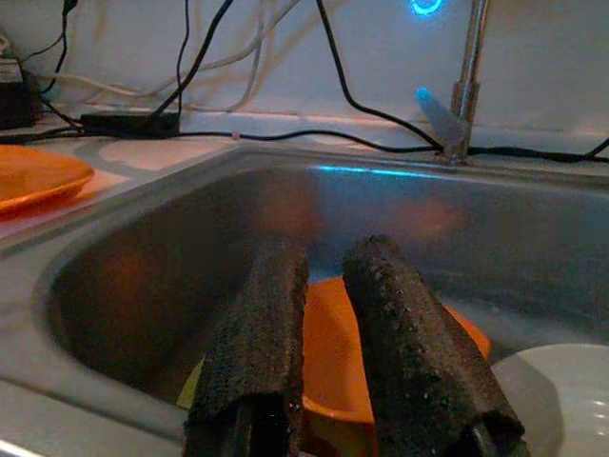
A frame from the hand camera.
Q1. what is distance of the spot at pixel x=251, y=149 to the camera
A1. Estimated at 48.4 cm.

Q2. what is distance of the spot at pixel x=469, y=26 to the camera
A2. Estimated at 39.6 cm.

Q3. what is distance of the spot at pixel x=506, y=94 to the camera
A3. Estimated at 44.7 cm.

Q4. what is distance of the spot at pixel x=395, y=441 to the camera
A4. Estimated at 6.5 cm.

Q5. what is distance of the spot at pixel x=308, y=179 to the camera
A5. Estimated at 44.4 cm.

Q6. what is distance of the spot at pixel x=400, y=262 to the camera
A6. Estimated at 8.5 cm.

